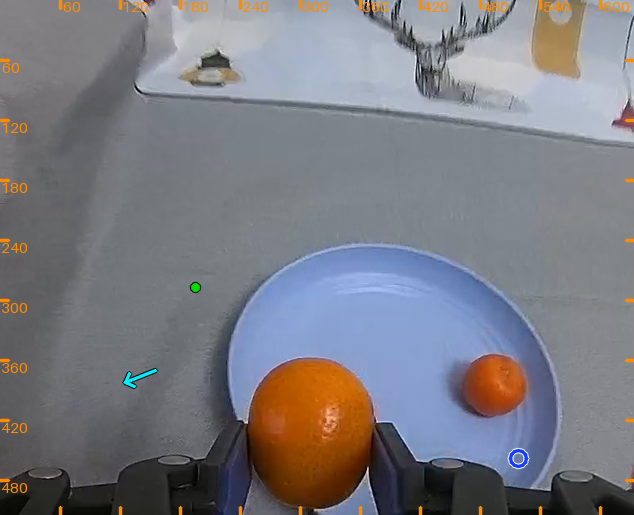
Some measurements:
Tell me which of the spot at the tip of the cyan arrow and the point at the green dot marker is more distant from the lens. the point at the green dot marker
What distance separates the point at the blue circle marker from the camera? 30.9 cm
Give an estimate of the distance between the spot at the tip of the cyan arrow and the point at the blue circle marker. 22.9 cm
